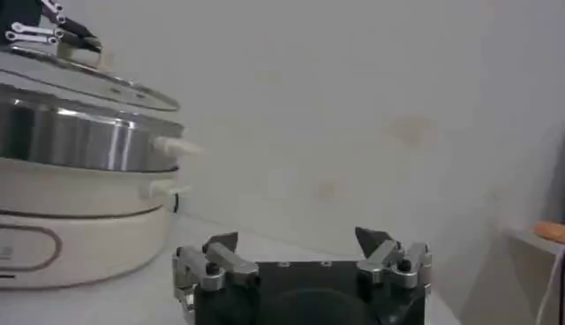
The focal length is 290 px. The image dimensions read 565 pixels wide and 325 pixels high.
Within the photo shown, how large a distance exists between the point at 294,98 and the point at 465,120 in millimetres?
381

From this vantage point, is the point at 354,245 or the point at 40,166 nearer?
the point at 40,166

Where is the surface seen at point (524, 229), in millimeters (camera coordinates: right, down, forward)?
(518, 134, 612)

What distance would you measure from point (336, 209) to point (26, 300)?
0.548 metres

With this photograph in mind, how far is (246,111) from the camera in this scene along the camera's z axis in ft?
2.291

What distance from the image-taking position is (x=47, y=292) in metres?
0.331

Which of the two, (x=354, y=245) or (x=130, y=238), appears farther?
(x=354, y=245)

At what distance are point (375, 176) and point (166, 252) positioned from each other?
18.19 inches

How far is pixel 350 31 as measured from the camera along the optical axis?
649 millimetres

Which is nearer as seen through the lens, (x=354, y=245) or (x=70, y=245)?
(x=70, y=245)

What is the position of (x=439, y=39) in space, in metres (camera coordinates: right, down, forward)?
(0.337, -0.278, 0.622)

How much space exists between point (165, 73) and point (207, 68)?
0.368 ft

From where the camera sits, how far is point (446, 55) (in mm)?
621

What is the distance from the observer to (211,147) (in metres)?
0.719

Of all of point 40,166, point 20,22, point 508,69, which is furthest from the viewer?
point 508,69

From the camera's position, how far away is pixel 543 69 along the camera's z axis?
0.595 meters

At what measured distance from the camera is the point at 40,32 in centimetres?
35.6

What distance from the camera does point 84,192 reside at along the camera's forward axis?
33.2 cm

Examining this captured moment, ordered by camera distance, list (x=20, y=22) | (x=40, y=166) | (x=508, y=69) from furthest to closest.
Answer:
(x=508, y=69), (x=20, y=22), (x=40, y=166)

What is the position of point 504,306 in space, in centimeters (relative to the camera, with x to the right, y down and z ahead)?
(48.5, 30.8, 62.7)

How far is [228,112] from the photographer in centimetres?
70.6

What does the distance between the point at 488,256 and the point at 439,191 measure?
17.9 cm

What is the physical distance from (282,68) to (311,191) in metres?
0.297
